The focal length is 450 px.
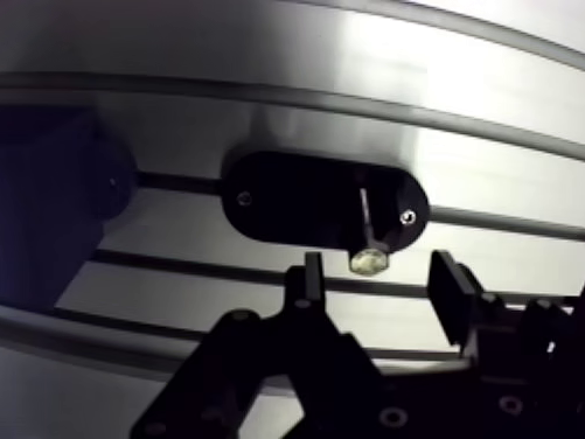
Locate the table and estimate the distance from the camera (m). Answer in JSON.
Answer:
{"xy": [450, 92], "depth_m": 0.202}

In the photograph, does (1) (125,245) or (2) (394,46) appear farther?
(1) (125,245)

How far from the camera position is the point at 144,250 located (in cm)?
24.0

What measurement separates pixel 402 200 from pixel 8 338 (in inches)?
10.97

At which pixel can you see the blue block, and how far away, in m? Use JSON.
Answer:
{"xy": [15, 234], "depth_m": 0.157}

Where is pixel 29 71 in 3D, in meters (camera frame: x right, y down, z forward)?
(-0.140, -0.079, 0.199)

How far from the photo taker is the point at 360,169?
0.21 metres

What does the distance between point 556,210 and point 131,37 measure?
9.69 inches

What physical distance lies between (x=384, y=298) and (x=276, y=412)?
11.1 cm

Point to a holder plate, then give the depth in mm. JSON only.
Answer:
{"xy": [297, 204], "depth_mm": 214}

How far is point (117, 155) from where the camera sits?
0.683 ft

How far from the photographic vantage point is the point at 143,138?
212 millimetres

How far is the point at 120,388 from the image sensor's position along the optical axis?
0.28 metres

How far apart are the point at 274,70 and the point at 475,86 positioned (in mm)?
98

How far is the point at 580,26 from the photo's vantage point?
182mm

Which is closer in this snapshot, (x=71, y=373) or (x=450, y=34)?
(x=450, y=34)

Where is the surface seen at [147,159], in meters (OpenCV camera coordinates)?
(-0.073, -0.030, 0.217)

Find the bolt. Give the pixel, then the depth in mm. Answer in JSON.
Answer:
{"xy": [367, 234], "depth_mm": 187}

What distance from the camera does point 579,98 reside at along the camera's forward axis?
0.654 ft

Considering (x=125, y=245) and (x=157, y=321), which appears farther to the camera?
(x=157, y=321)

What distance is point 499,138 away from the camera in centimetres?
21.7
